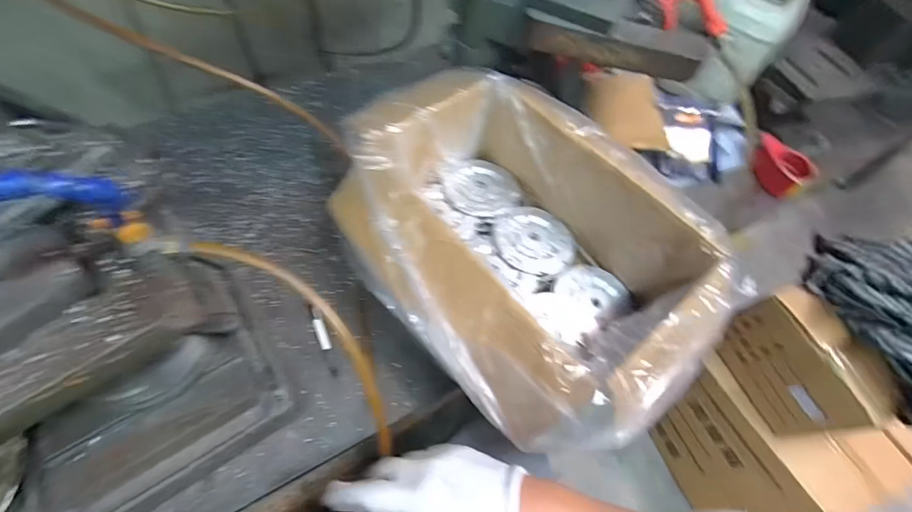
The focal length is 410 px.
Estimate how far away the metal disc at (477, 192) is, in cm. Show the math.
Opposite edges: (442, 190), (522, 190)
Real size: about 14.6 cm
Apparent size = 522 - 442 = 80 px
Distance = focal length * real size / apparent size = 410 * 14.6 / 80 = 74.8 cm
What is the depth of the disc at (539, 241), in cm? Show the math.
Opposite edges: (494, 241), (575, 241)
Real size: about 14.0 cm
Apparent size = 575 - 494 = 81 px
Distance = focal length * real size / apparent size = 410 * 14.0 / 81 = 70.9 cm
